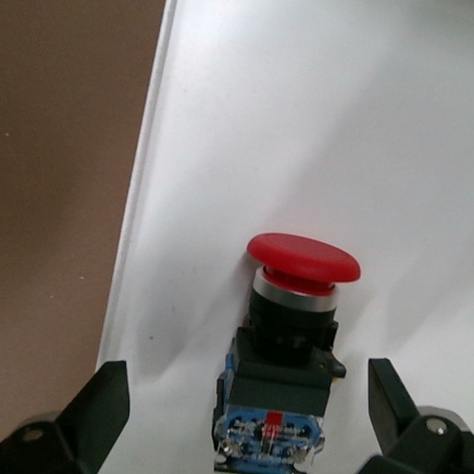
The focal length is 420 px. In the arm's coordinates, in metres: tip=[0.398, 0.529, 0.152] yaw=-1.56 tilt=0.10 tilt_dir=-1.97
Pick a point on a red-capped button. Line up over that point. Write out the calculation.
Red-capped button: at (290, 359)
Where the gripper would land: (247, 367)
Error right in the picture ≈ 0.013 m
Error up in the picture ≈ 0.017 m
Picture right, in the arm's axes = (cos(yaw), sin(yaw)) = (cos(-1.56), sin(-1.56)) = (0.011, -1.000)
Picture up, in the arm's axes = (-sin(yaw), cos(yaw)) = (1.000, 0.011)
Move = error right · picture right + error up · picture up = 0.013 · (0.011, -1.000) + 0.017 · (1.000, 0.011) = (0.017, -0.013) m
New position = tip + move = (0.398, 0.529) + (0.017, -0.013) = (0.415, 0.516) m
Length of the move = √(0.017² + (-0.013)²) = 0.021 m
Already lined up (within 0.02 m)? 0.021 ≥ 0.02, so no
